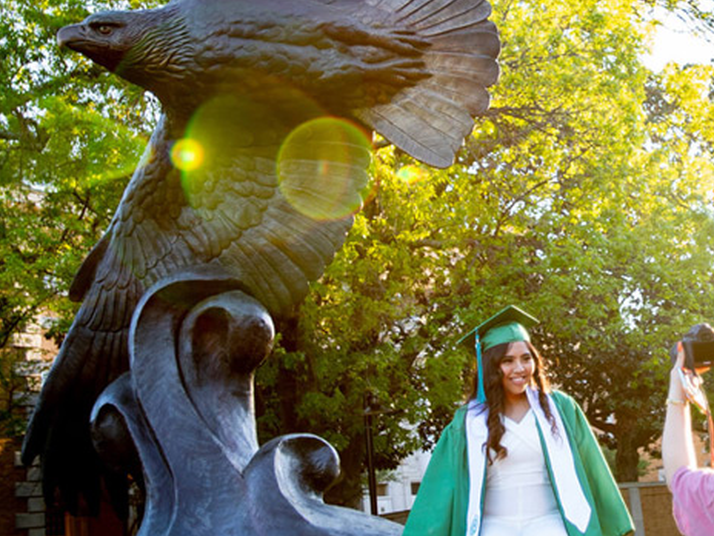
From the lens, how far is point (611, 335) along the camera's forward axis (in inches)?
653

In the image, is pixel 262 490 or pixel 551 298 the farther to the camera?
pixel 551 298

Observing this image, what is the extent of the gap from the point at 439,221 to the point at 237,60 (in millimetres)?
9855

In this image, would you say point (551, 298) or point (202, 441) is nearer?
point (202, 441)

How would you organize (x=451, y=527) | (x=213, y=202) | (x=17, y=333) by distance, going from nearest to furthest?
(x=451, y=527), (x=213, y=202), (x=17, y=333)

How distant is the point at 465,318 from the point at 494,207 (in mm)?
2108

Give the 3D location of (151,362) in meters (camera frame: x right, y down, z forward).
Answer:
(-1.14, 0.53, 5.85)

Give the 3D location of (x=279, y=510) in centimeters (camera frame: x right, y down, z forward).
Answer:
(-37, 118, 498)

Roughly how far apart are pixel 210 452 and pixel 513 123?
38.4 ft

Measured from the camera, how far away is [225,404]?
19.1ft

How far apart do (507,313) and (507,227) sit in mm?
12250

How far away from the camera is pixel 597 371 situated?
1979 cm

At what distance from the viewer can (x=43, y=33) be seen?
15.4 meters

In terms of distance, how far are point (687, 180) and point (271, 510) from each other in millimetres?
13873

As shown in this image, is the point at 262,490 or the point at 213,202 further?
the point at 213,202

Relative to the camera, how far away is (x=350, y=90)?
566cm

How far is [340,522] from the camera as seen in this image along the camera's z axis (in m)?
4.97

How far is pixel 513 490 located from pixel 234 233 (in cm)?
271

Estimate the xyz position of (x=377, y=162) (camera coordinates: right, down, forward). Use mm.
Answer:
(296, -1433, 13821)

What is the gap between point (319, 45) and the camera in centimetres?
555

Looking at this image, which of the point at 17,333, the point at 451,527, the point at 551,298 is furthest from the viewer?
the point at 17,333

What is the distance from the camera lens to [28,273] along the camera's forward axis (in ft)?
47.6

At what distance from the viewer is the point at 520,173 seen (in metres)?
16.4
